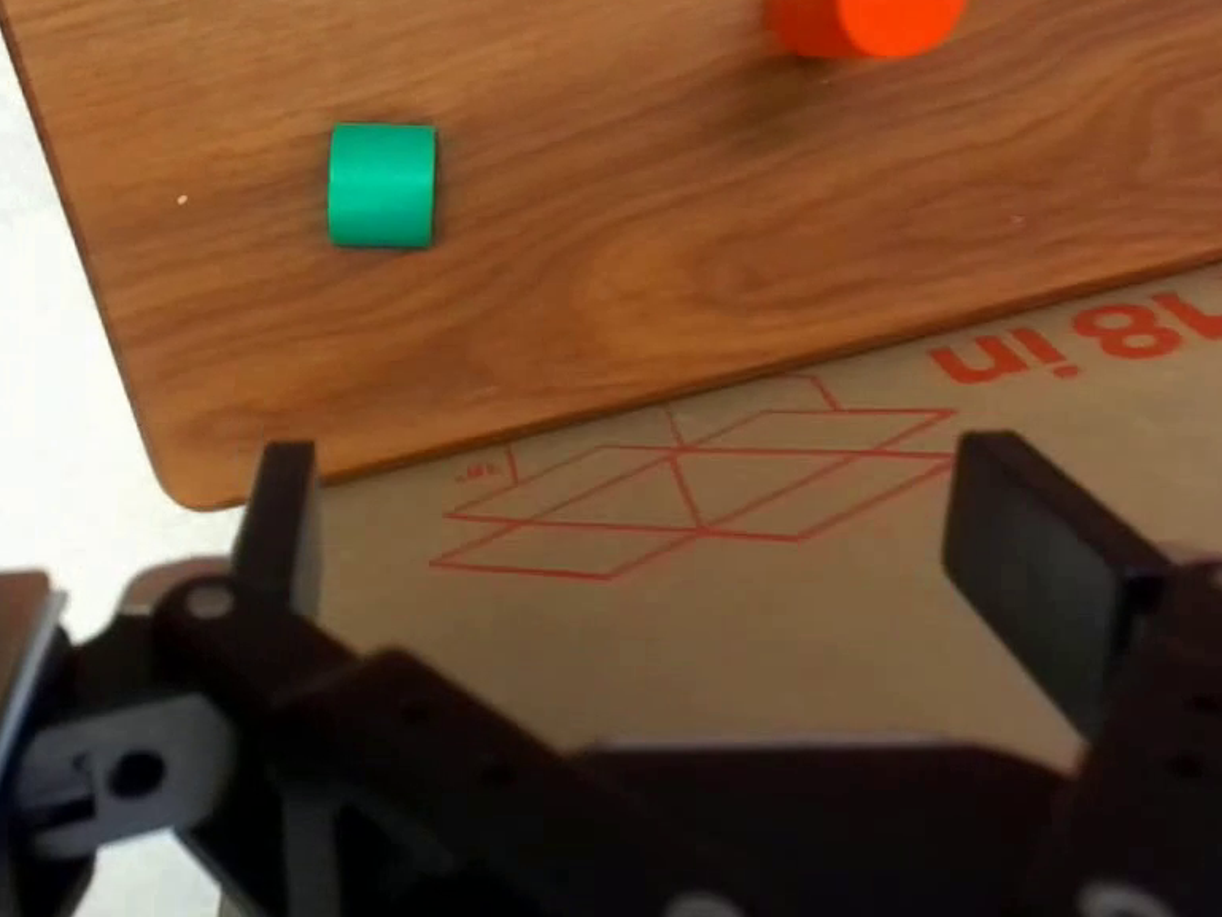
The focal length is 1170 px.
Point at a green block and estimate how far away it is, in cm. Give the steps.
Location: (382, 154)
Opposite edges: (382, 124), (382, 247)
Span in the image = 247 - 124 = 123 px
Physical span ~ 3.4 cm
Distance from the camera = focal length * physical span / span in the image = 1170 * 3.4 / 123 = 32.3 cm
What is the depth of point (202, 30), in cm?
33.3
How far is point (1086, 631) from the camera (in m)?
0.130
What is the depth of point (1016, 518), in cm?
14.4
